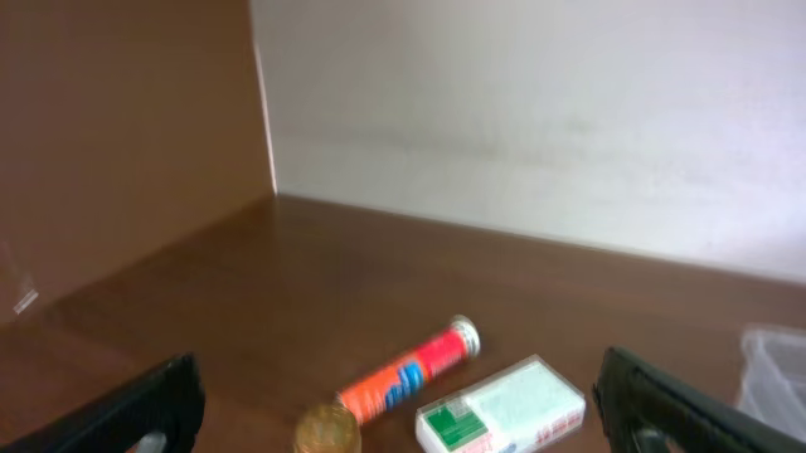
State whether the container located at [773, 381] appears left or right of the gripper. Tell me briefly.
Going by the photo, right.
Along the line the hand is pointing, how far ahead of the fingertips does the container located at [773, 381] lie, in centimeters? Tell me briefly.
Close to 9.8cm.
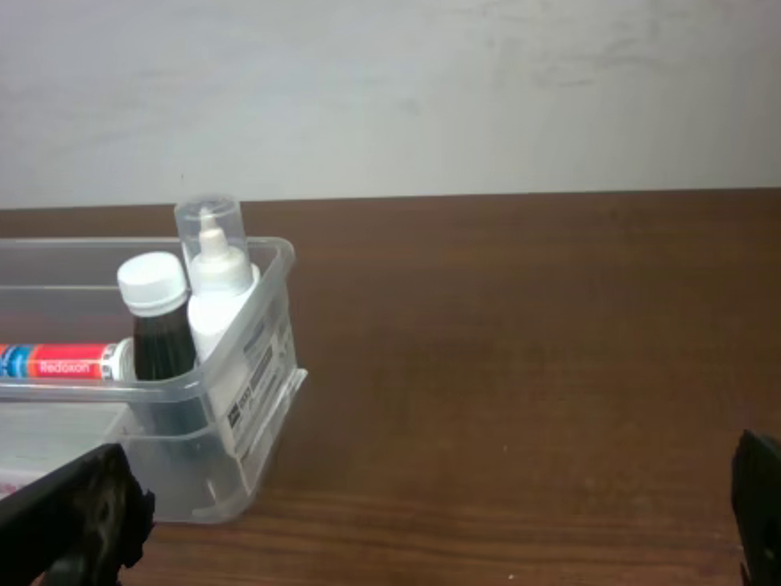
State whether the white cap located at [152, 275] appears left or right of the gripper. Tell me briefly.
Going by the photo, left.
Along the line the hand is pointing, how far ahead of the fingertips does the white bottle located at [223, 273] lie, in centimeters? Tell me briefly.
Close to 17.6cm.
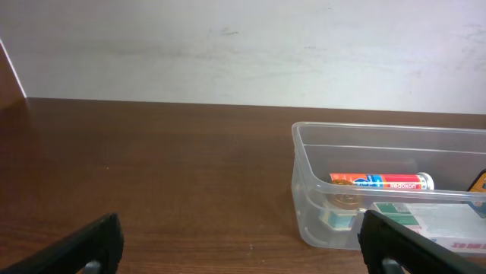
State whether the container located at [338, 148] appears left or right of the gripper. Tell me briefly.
Going by the photo, right.
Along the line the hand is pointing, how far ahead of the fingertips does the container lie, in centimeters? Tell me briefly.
Close to 23.7cm.
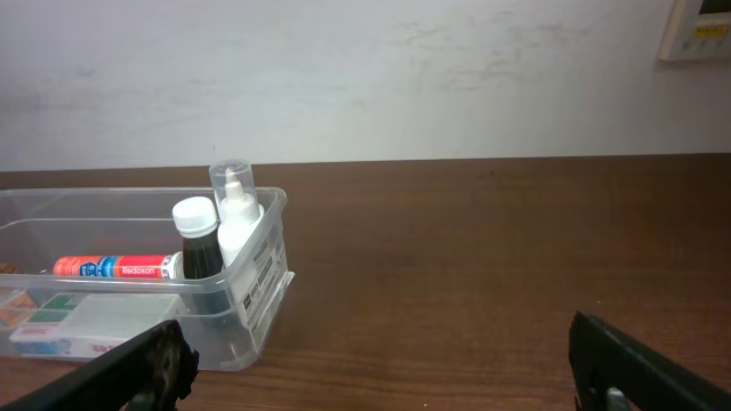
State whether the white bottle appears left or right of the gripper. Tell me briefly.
Going by the photo, left.
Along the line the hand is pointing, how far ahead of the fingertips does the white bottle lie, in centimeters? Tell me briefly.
Close to 17.6cm.
